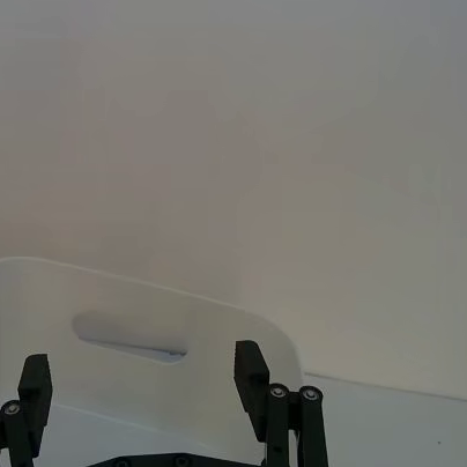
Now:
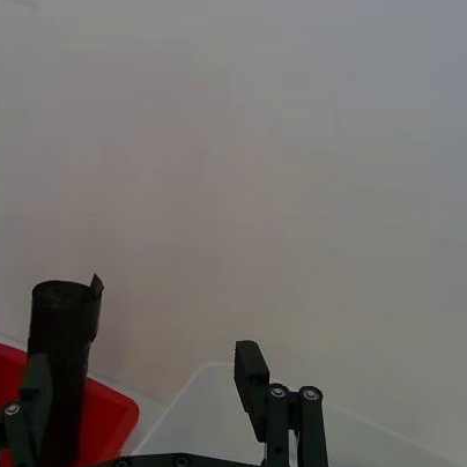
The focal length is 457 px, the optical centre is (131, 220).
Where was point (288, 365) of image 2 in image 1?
[94, 251]
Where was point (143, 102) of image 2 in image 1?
out of view
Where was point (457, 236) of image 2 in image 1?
[243, 80]
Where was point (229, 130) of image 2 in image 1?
out of view
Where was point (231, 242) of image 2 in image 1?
[8, 115]
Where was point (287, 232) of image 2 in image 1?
[70, 95]
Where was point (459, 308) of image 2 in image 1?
[250, 160]
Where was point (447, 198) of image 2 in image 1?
[231, 36]
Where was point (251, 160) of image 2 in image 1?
[13, 2]
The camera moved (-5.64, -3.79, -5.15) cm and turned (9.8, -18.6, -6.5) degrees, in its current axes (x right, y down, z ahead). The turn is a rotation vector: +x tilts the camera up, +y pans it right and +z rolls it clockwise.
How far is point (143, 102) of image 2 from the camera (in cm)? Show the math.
Match in image 1: out of view, so can't triangulate
Depth by eye ≈ 36.8 cm
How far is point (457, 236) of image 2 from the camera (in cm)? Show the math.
Match in image 1: (243, 80)
Lens distortion: small
With the camera's turn undone = (243, 80) rotated by (-9.8, 18.6, 6.5) degrees = (426, 172)
Parallax in y = 172 - 236 = -64 px
Pixels from centre = 172 - 220 = -48 px
Depth = (focal length · move down - pixels from centre · move ahead) / parallax = (457 · (-3.79) - (-48) · (-5.15)) / (-64) = (-1732.03 - 247.2) / (-64) = -1979.23 / (-64) = 30.9 cm
